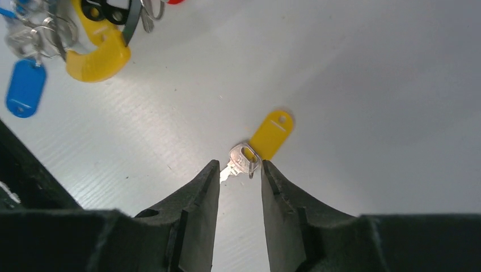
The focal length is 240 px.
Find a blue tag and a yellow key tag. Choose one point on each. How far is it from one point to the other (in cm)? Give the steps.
Blue tag: at (29, 75), depth ≈ 19.2 cm
Yellow key tag: at (273, 132), depth ≈ 19.4 cm
Gap across the image ≈ 19.9 cm
Depth gap = 19.4 − 19.2 = 0.2 cm
Distance = √(gap across the image² + depth gap²) = √(19.9² + 0.2²) = 19.9 cm
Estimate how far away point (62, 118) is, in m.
0.20
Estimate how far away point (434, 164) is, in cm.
19.3
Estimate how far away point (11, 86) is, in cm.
19.3
